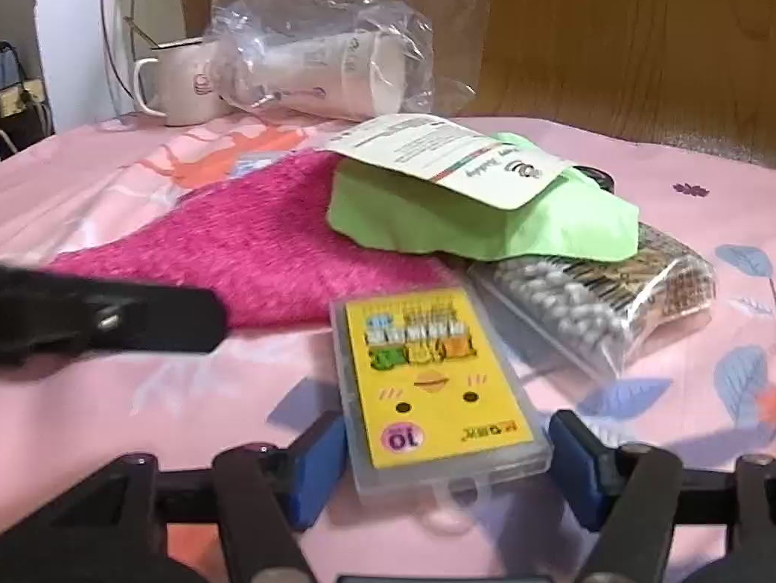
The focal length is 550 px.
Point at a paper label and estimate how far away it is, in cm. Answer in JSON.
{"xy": [491, 200], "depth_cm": 21.3}
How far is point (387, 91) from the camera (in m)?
0.453
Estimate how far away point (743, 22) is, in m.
0.365
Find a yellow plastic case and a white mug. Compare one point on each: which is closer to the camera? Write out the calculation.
Yellow plastic case: pixel (438, 388), depth ≈ 15.2 cm
White mug: pixel (181, 80), depth ≈ 47.0 cm
Depths: 15.2 < 47.0
Closer to the camera: yellow plastic case
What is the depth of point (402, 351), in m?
0.164
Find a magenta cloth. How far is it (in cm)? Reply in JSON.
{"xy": [264, 238], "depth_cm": 24.3}
